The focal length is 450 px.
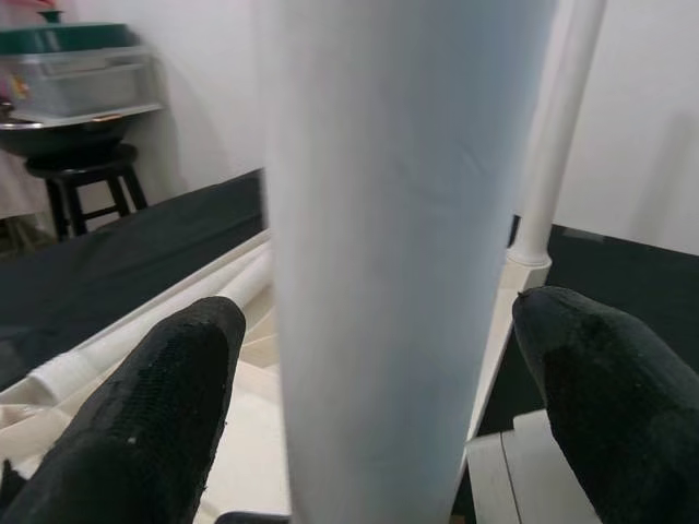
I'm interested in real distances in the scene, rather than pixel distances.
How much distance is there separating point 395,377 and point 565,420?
0.037 metres

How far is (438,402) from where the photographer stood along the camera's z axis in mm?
65

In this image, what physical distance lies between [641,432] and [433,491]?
0.032m

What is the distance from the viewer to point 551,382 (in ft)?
0.266

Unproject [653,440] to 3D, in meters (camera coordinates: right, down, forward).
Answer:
(0.041, 0.025, 0.061)

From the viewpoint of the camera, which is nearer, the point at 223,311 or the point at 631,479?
the point at 631,479

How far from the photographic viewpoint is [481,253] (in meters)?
0.060

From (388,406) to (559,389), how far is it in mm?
35

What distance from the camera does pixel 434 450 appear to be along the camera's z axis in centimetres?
6.9

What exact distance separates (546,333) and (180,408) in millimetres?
65

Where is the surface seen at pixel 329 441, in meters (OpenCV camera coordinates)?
(-0.004, 0.027, 0.067)

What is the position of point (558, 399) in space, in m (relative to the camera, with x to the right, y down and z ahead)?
(0.036, 0.025, 0.079)

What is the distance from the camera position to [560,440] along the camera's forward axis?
80mm

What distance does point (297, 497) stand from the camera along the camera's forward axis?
7.6 centimetres

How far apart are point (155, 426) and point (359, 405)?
2.9 centimetres

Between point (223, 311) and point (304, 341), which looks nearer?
point (304, 341)

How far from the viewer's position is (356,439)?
66 mm

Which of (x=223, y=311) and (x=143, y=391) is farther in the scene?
(x=223, y=311)

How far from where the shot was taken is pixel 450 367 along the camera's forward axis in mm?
62

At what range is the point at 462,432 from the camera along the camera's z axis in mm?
69

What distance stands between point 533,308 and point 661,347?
24 mm
